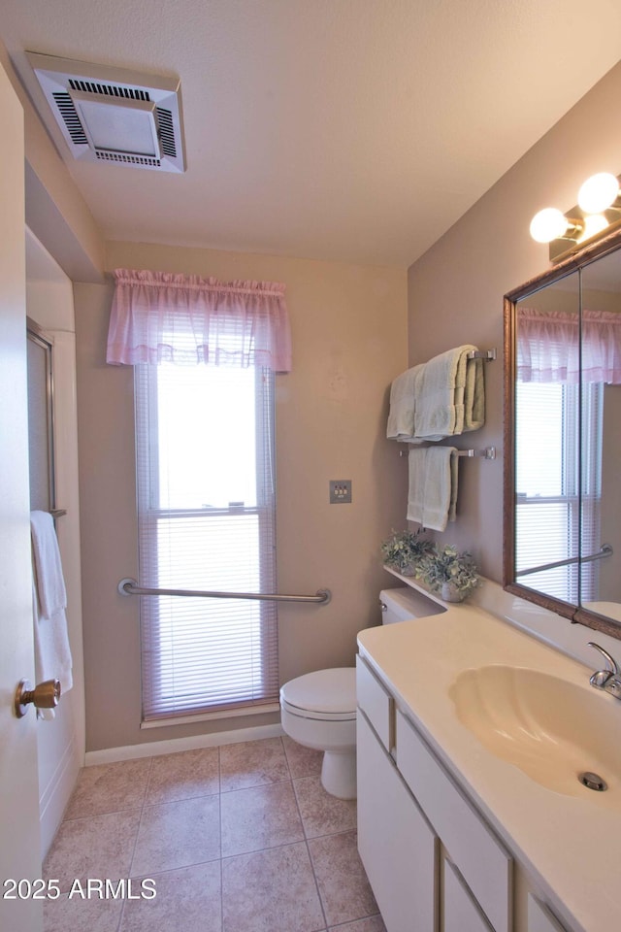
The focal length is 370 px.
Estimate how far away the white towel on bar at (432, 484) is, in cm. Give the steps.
Edges: (433, 445), (431, 530)
Real span: about 37.0 cm
Span in pixels = sqrt((433 - 431)^2 + (530 - 445)^2) = 85 px
Distance from the camera = focal length * real span / span in pixels = 370 * 37.0 / 85 = 161.1 cm
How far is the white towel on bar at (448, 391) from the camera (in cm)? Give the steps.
Edges: (449, 350), (435, 437)
Real span: about 34.9 cm
Span in pixels = sqrt((449 - 435)^2 + (437 - 350)^2) = 88 px
Distance from the camera = focal length * real span / span in pixels = 370 * 34.9 / 88 = 146.7 cm
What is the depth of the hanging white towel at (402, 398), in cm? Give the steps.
Edges: (410, 368), (399, 441)
Real span: about 34.7 cm
Span in pixels = sqrt((410 - 399)^2 + (441 - 368)^2) = 74 px
Distance from the camera = focal length * real span / span in pixels = 370 * 34.7 / 74 = 173.5 cm
